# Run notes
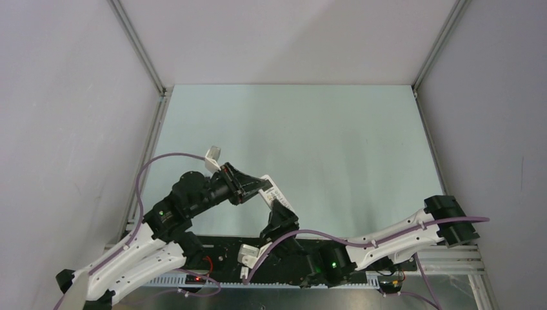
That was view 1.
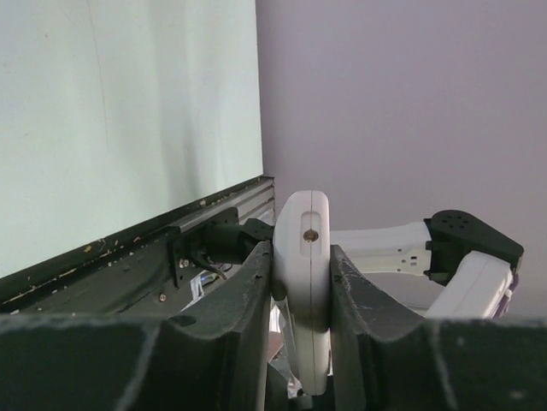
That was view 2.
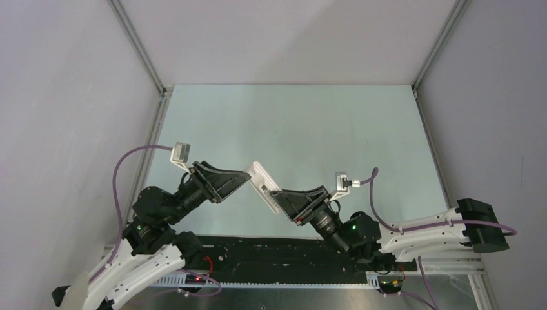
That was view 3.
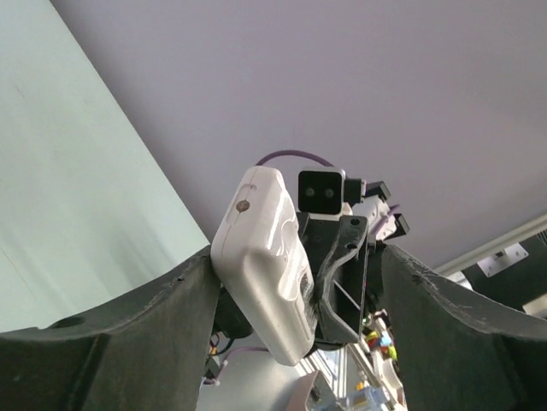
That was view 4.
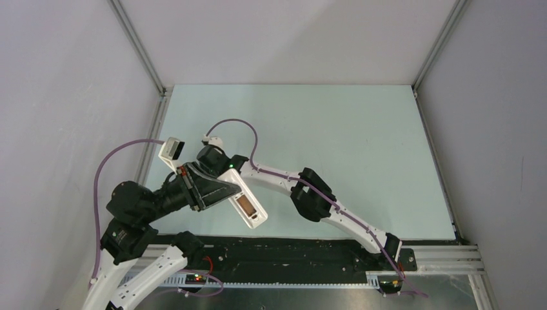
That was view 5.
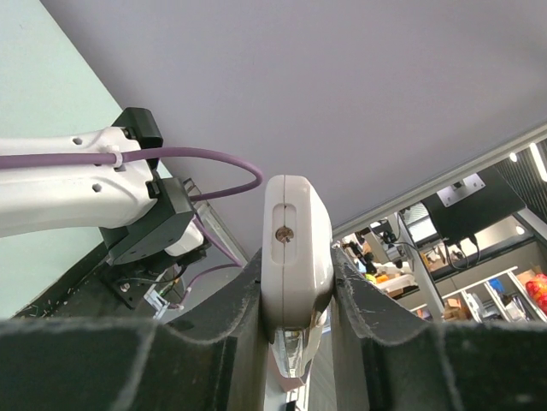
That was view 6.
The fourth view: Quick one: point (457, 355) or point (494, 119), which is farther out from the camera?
Point (494, 119), by depth.
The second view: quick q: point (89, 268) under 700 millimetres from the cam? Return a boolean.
true
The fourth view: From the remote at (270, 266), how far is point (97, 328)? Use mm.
Looks like 75 millimetres.
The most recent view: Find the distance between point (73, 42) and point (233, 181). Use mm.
They're about 447 millimetres apart.
